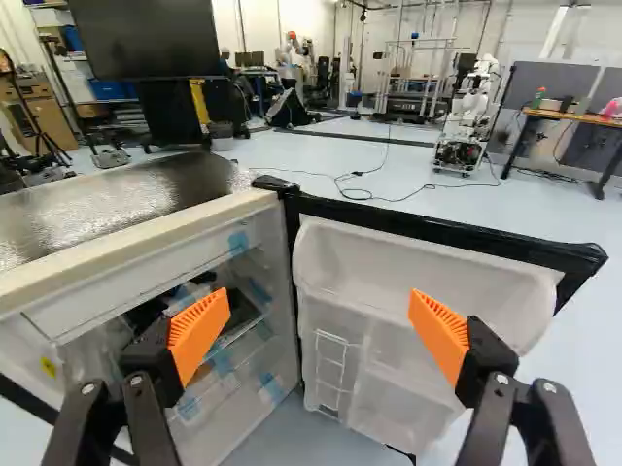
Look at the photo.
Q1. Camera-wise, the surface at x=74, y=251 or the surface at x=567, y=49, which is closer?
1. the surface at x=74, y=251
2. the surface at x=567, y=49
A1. 1.

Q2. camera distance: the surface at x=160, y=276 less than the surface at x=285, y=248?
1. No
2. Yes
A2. 2.

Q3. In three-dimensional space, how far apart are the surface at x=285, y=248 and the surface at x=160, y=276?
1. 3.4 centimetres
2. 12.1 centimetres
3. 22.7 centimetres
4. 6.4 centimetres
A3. 3.

